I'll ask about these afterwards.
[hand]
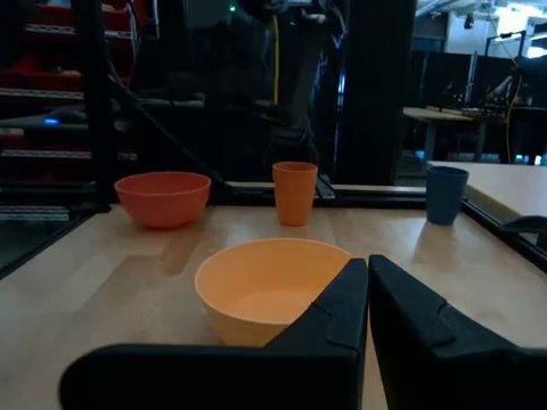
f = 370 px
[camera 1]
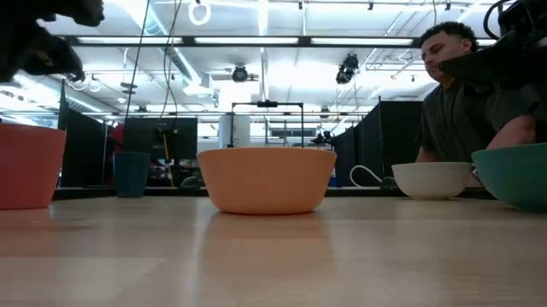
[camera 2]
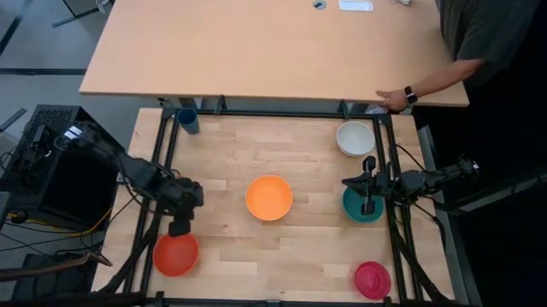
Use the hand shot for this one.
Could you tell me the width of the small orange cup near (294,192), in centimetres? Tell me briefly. About 7.2 cm.
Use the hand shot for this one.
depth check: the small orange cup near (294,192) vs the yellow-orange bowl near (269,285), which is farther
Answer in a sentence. That would be the small orange cup.
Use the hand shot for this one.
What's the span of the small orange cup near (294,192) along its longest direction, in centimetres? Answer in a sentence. I'd put the small orange cup near (294,192) at 12.0 cm.
